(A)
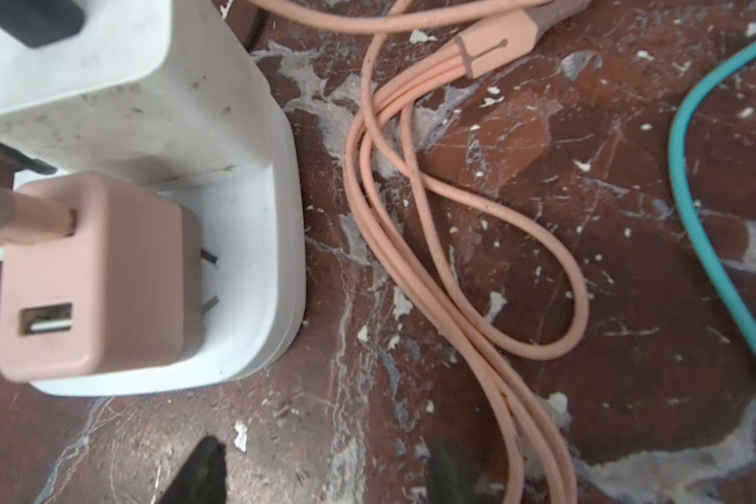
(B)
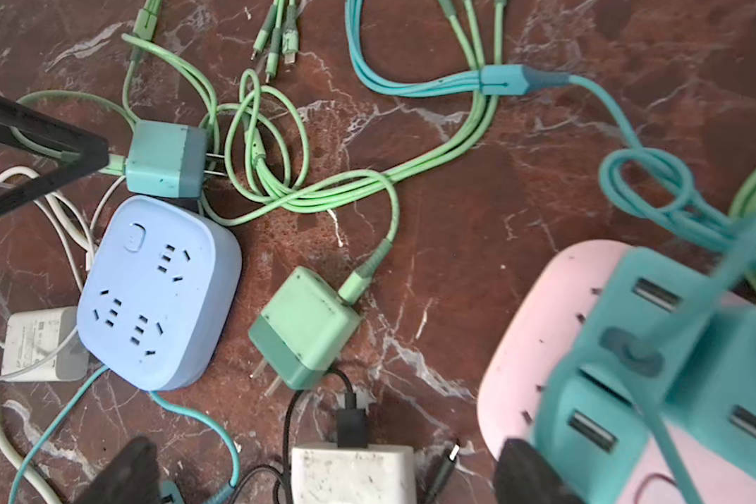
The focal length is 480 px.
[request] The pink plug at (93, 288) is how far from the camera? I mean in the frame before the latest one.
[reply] The depth is 9.7 cm.
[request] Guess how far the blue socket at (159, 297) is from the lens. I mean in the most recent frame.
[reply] 28.3 cm from the camera.
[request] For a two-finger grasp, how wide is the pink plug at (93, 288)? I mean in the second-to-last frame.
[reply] That'd be about 4.7 cm.
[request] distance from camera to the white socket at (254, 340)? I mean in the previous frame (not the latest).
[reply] Approximately 13.4 cm.
